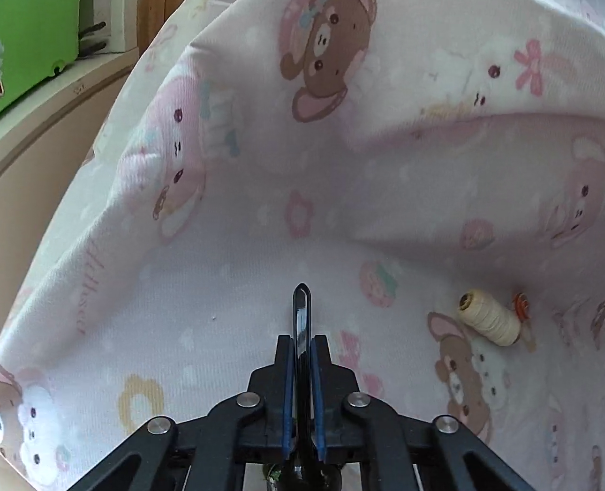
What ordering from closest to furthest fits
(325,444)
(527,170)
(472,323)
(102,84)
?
(325,444)
(527,170)
(472,323)
(102,84)

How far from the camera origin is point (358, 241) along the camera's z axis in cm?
18.2

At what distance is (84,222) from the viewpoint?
145mm

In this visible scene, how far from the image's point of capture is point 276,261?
16.0 cm

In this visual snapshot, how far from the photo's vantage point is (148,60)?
0.545 feet

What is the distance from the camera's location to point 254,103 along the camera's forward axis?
0.14 metres

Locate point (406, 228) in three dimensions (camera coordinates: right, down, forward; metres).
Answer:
(0.064, -0.011, 0.171)

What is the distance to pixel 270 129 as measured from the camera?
0.485 feet

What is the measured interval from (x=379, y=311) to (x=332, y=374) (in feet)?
0.25

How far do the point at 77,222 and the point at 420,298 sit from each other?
0.748 ft

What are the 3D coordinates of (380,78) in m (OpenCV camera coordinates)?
(0.043, -0.093, 0.135)

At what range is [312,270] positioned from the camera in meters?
0.16

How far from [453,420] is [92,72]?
0.47 m

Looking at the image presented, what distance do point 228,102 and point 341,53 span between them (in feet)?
0.22

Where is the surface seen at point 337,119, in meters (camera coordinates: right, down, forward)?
(0.020, -0.074, 0.156)

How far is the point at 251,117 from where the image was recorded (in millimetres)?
142

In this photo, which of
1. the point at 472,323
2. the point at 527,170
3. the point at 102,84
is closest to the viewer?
the point at 527,170

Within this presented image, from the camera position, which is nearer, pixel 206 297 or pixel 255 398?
pixel 255 398

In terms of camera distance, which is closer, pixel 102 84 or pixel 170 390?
pixel 170 390

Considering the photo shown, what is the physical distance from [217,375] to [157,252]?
6.8 cm

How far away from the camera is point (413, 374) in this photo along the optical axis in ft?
0.46

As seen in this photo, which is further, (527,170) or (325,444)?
(527,170)

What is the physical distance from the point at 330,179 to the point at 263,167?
0.133ft
